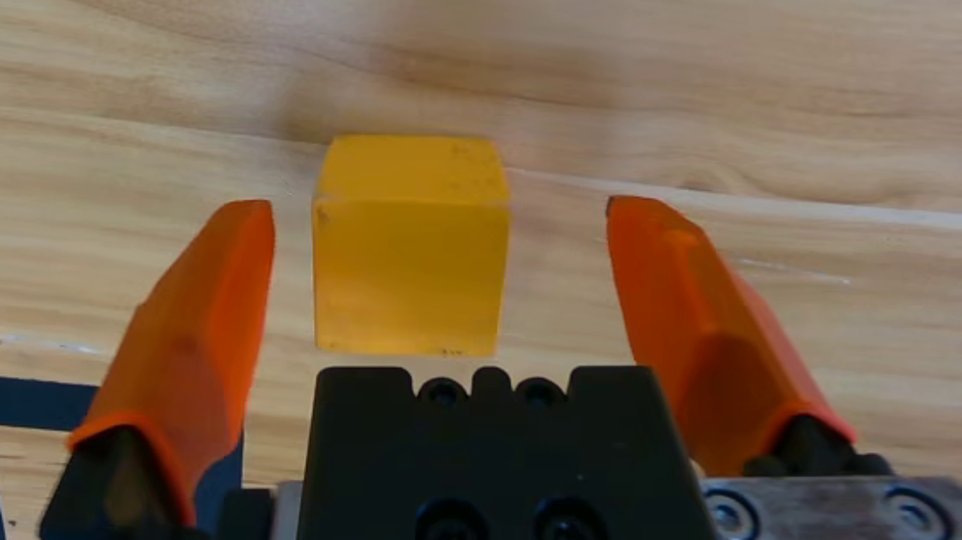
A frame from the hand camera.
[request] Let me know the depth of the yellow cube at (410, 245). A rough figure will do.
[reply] Roughly 132 millimetres
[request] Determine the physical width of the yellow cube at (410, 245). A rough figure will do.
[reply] Roughly 38 millimetres
